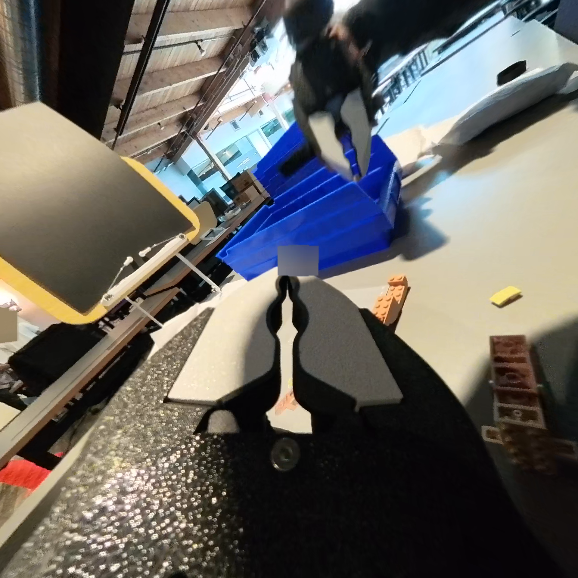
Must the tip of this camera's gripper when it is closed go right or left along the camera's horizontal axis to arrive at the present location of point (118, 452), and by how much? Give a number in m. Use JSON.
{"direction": "left", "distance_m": 0.036}

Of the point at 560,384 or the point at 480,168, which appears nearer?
the point at 560,384

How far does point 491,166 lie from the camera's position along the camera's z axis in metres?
0.323

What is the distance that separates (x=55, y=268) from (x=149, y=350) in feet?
5.664

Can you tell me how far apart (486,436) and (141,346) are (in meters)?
2.167

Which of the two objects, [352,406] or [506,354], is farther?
[506,354]

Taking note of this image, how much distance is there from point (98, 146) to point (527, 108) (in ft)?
2.671

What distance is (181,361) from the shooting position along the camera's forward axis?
73 mm

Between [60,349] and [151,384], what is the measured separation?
286.1cm

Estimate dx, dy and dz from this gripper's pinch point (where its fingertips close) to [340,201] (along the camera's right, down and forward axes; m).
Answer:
(0.063, -0.094, 0.147)

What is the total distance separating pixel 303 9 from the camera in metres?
0.202

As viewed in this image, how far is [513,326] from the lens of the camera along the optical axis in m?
0.163

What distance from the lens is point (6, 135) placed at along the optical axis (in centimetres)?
48.9

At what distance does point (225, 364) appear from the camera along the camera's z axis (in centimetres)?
7.2

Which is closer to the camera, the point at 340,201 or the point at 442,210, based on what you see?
the point at 340,201

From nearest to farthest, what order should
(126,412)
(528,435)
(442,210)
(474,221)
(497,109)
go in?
(126,412)
(528,435)
(474,221)
(442,210)
(497,109)

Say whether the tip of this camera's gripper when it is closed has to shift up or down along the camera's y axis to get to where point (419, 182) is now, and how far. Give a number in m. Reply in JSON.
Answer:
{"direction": "up", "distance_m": 0.173}

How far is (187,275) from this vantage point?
179.7 centimetres

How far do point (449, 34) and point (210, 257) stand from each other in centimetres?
182.0

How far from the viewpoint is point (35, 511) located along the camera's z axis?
1.165ft

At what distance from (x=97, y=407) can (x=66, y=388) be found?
117.5 cm

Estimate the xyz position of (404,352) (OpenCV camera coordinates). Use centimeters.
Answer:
(3.7, 2.0, 7.7)

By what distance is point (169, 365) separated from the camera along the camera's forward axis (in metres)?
0.072

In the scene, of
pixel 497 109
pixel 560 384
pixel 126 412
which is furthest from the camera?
pixel 497 109

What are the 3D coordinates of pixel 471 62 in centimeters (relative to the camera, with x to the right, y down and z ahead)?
(87.5, -108.6, 116.1)

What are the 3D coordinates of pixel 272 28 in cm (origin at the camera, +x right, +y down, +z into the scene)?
(-34.4, -537.1, 499.9)

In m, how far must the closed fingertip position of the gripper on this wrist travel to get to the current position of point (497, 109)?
0.488
